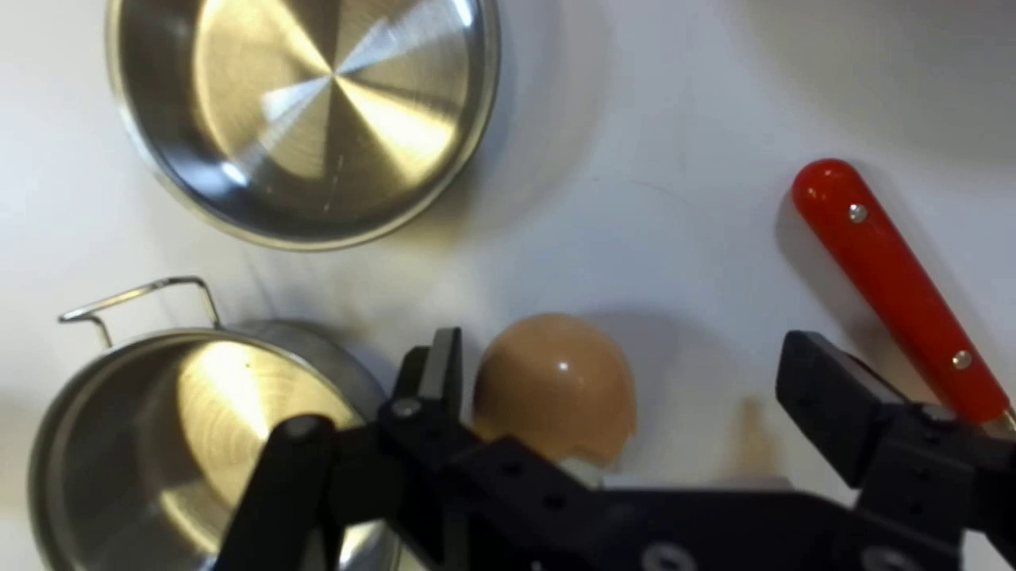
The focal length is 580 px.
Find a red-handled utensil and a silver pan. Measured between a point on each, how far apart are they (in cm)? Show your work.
Red-handled utensil: at (897, 278), depth: about 15.7 cm
Silver pan: at (317, 119), depth: about 17.0 cm
Offset in the image plane: about 16.7 cm
Depth offset = 17.0 - 15.7 = 1.3 cm
Total distance = sqrt(offset in the image plane^2 + depth offset^2) = sqrt(16.7^2 + 1.3^2) = 16.8 cm
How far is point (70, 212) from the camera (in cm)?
18.9
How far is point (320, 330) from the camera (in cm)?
18.7
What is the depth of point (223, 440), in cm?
19.2
